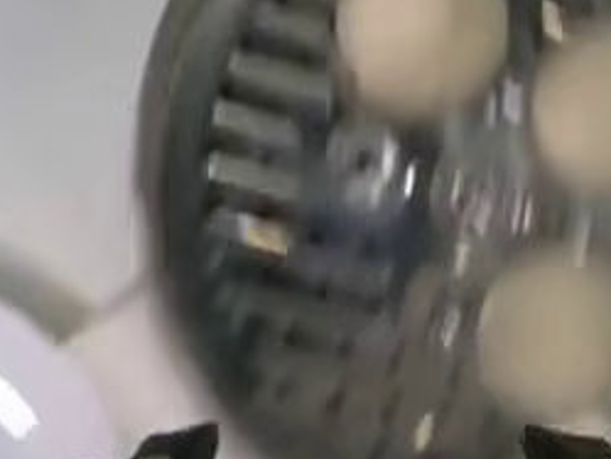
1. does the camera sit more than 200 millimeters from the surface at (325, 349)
yes
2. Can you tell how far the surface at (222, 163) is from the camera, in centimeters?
35.7 centimeters
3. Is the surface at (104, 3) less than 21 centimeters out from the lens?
no
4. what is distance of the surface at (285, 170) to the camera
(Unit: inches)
14.3 inches
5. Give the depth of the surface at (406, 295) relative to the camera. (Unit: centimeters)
37.1 centimeters
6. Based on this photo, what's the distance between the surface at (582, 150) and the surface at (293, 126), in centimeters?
13.2 centimeters
